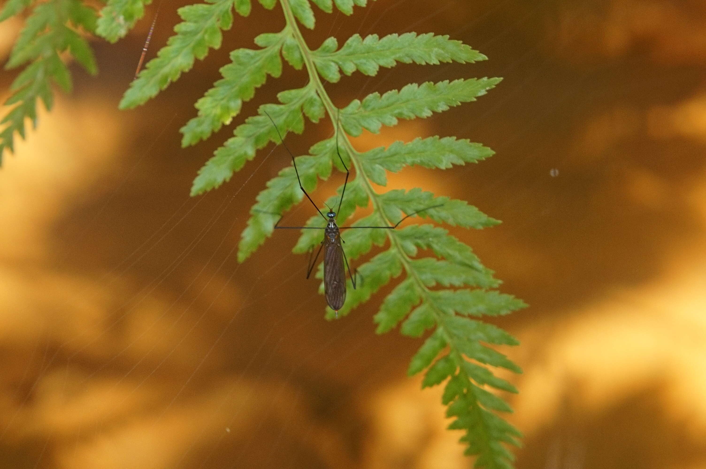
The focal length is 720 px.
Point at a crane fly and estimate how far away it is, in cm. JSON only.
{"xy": [332, 238], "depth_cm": 10.5}
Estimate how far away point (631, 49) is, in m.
0.136
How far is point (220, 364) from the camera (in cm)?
12.7
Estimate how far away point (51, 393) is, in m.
0.122
